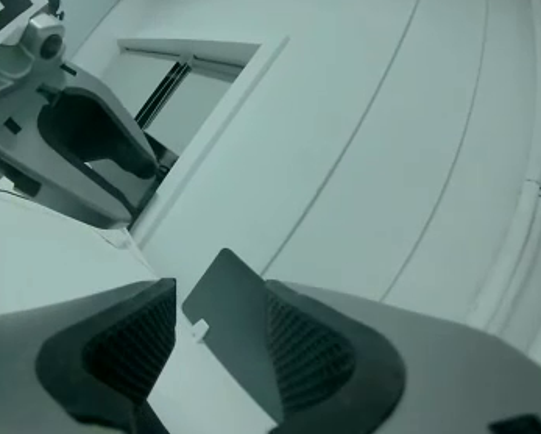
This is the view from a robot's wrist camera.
Question: So how far away from us is the mat at (240,330) in this picture? Reply in plain English.
Answer: The depth is 25.0 in.

Question: Tell me the distance from the camera to the spot at (206,7). Reply in plain English.
Answer: Close to 51.8 in.

Question: Range to the spot at (42,155)? Reply in plain English.
Answer: It's about 3.3 in away.

Question: So how far away from us is the spot at (311,81) in this picture? Reply in plain English.
Answer: 34.2 in, roughly.

Question: So how much further back is the spot at (127,241) than the spot at (245,367), then? Reply in plain English.
Answer: Approximately 9.1 in.

